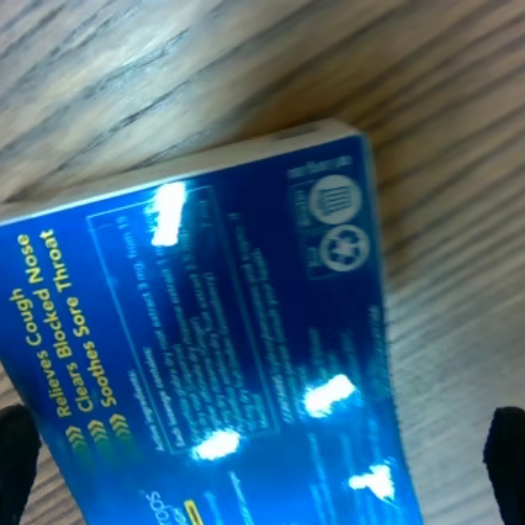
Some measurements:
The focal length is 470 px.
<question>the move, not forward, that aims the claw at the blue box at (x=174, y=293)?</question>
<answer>Left by 1.5 cm, up by 2.8 cm.</answer>
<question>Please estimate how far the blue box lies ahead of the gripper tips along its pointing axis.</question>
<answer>Roughly 0.8 cm.</answer>
